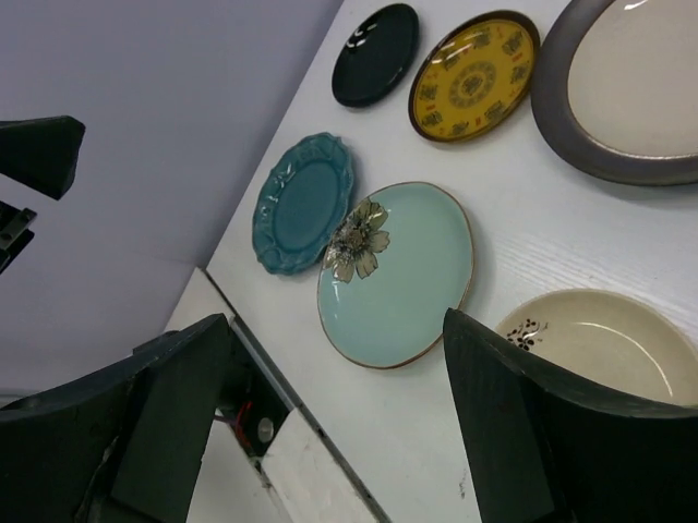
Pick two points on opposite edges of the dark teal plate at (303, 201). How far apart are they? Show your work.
True span: about 20.3 cm
Edge pixels: (262, 266), (341, 139)
Span in pixels = sqrt((341 - 262)^2 + (266 - 139)^2) = 150 px
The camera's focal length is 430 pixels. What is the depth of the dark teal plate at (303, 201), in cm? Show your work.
Depth = focal length * true span / span in pixels = 430 * 20.3 / 150 = 58.2 cm
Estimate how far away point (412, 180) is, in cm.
48.2
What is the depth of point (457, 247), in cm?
40.5
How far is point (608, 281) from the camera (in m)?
0.317
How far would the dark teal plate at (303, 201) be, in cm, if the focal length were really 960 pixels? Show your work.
Depth = focal length * true span / span in pixels = 960 * 20.3 / 150 = 129.9 cm
